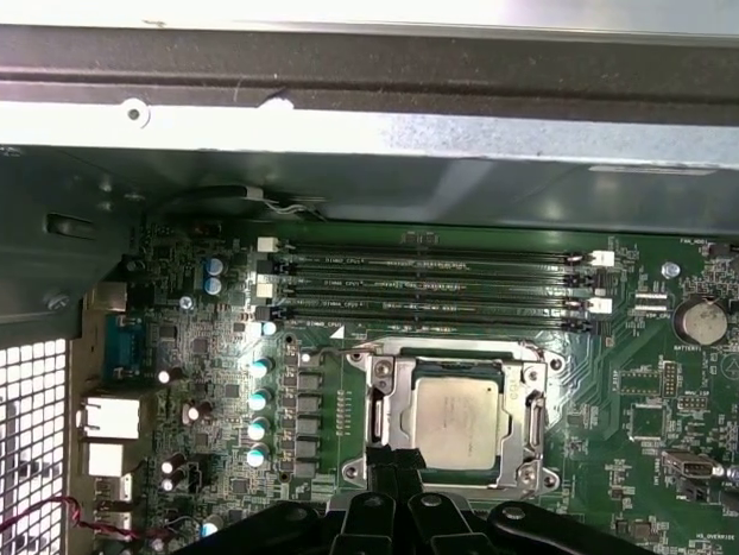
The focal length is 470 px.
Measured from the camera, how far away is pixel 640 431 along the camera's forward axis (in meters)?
0.221

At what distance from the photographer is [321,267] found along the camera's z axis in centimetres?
22.1

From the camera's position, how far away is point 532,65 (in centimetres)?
7.2

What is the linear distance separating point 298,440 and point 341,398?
0.090ft

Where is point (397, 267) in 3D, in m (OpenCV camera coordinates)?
(0.013, -0.004, 0.221)

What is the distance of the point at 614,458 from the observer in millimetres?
221

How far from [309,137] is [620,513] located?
0.237m

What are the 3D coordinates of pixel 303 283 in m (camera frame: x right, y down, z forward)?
(-0.031, 0.003, 0.220)

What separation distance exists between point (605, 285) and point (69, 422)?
235mm

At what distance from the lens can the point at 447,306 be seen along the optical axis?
0.724 ft

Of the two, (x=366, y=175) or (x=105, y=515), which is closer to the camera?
(x=366, y=175)

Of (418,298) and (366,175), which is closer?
(366,175)

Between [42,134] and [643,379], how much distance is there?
24.4 cm

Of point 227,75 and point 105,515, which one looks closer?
point 227,75

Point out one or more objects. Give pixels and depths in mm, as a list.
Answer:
- cpu cover (376, 416): 218 mm

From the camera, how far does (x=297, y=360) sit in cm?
21.8

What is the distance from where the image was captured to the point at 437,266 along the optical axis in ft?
0.725

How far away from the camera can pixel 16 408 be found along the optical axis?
0.161 metres
